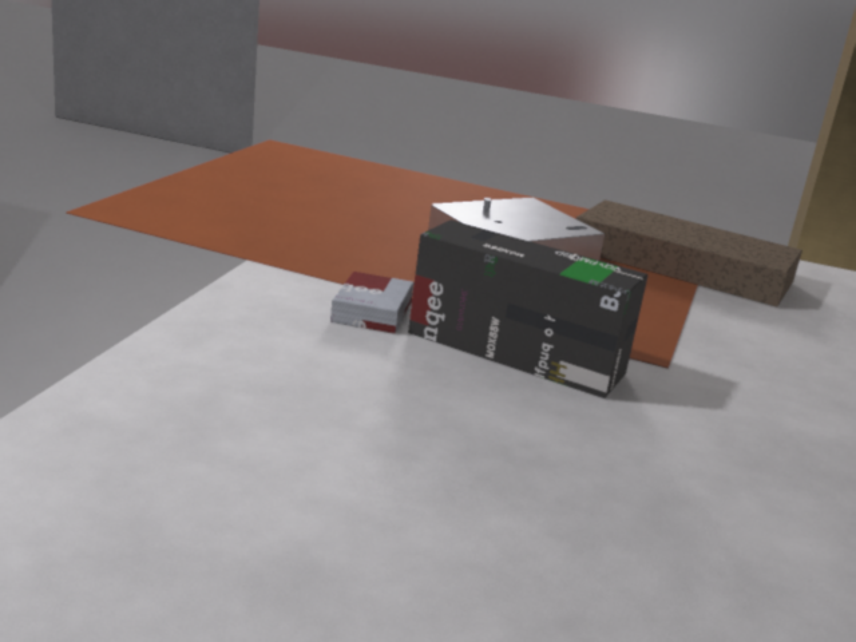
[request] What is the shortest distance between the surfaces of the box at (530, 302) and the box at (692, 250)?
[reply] about 21.1 cm
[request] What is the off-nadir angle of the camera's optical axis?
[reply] about 67 deg
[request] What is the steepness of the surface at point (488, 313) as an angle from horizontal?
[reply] about 90 deg
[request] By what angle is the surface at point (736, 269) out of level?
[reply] about 90 deg
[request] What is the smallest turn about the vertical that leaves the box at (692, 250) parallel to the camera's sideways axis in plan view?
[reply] about 29 deg
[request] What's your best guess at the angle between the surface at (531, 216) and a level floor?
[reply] about 0 deg
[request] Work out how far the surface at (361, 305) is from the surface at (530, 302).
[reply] about 11.7 cm
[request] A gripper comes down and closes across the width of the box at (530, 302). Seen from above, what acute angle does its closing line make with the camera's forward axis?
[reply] about 28 deg
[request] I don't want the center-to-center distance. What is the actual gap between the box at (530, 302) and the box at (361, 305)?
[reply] about 0.8 cm
